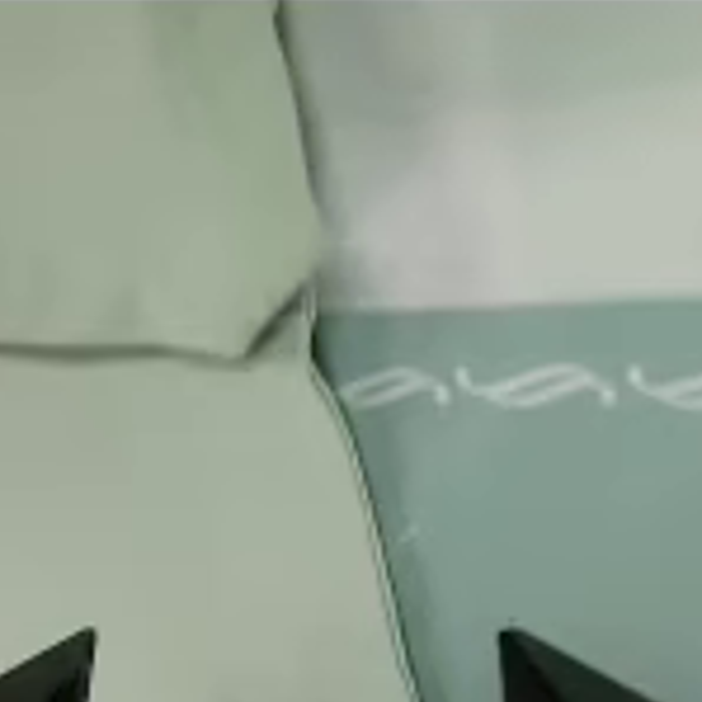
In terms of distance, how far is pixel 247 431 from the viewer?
0.283 metres

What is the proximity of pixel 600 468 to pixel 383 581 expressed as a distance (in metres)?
0.071

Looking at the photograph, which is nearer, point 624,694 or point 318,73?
point 624,694

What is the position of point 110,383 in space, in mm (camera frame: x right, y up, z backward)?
(-66, -9, -296)

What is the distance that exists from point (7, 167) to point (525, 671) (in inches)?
7.24

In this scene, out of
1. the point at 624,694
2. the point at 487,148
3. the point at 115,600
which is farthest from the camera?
the point at 115,600

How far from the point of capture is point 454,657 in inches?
11.25

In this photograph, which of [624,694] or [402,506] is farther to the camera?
[402,506]

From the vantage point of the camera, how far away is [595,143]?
0.217 meters

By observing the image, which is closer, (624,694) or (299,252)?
(624,694)

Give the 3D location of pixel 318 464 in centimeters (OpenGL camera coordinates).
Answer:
(-0.8, -2.9, -27.8)

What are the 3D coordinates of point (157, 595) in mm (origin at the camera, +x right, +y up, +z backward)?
(-59, -75, -325)

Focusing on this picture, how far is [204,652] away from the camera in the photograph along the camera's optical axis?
0.327m

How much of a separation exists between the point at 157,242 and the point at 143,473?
7.3 centimetres

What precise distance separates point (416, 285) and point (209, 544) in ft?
0.355

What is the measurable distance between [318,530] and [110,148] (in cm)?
11.1

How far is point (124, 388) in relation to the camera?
295mm

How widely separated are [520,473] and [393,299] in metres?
0.051

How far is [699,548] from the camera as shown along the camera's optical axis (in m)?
0.242

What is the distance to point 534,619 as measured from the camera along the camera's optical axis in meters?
0.269

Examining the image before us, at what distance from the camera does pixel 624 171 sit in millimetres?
217

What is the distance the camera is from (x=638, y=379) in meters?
0.232

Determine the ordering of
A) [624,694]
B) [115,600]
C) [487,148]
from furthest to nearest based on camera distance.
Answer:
[115,600] → [487,148] → [624,694]
